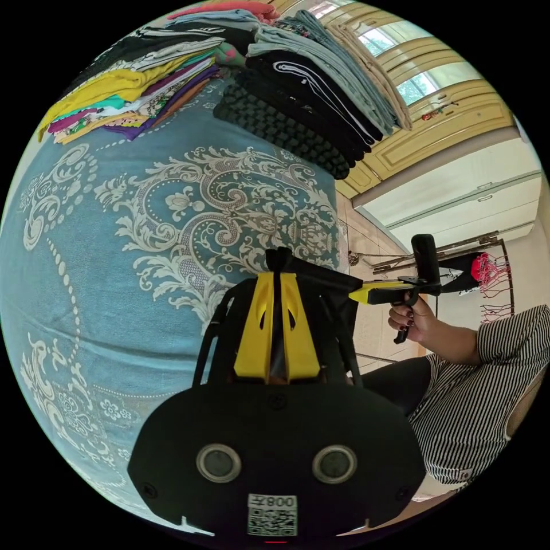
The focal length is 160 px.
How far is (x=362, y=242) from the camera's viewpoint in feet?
4.709

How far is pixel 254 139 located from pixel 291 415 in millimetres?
429

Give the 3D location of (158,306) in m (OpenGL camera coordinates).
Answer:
(-0.150, -0.033, -0.166)

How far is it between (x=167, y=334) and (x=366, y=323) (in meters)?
1.531

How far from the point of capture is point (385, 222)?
5.051ft

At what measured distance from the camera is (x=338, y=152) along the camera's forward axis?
0.306 metres

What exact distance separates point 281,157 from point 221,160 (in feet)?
0.468

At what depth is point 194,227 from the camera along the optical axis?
7.88 inches

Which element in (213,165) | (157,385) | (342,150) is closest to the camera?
(157,385)

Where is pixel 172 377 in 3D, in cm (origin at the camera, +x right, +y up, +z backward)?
(-13.7, -12.5, -15.7)

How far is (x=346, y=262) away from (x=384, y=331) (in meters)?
0.991

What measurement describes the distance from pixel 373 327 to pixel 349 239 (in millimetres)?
872

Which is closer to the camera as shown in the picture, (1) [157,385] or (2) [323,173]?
(1) [157,385]

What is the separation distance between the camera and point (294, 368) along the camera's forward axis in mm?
63

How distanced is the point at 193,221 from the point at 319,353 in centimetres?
22.5

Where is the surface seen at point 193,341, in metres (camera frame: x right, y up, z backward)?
(-0.108, -0.078, -0.180)

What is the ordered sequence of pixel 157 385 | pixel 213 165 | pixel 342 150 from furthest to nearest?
pixel 342 150, pixel 213 165, pixel 157 385

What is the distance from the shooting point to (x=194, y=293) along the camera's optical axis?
0.191m

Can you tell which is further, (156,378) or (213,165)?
(213,165)

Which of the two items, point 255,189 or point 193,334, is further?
point 255,189

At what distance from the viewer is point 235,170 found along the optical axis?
0.793ft

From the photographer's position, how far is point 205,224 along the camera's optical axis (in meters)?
0.208

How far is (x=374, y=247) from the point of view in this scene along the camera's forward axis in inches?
61.90
